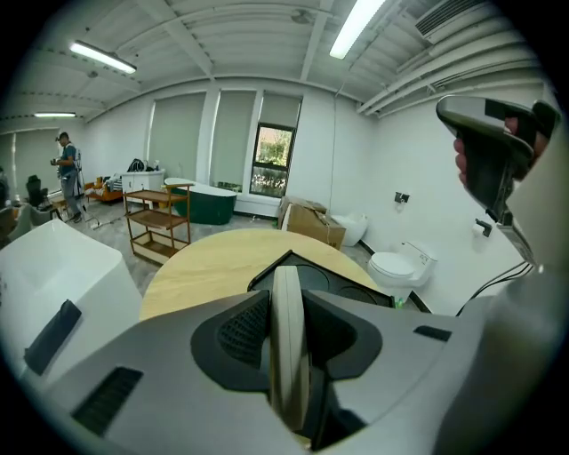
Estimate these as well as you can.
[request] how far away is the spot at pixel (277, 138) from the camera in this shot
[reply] 2.63 meters
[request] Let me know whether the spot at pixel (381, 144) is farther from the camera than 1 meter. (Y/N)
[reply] Y
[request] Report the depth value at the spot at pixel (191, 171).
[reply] 2.74 meters
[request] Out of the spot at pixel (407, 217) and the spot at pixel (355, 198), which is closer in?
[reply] the spot at pixel (407, 217)
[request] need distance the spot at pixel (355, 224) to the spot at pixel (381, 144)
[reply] 1.82 meters
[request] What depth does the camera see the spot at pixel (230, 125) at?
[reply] 2.41 meters
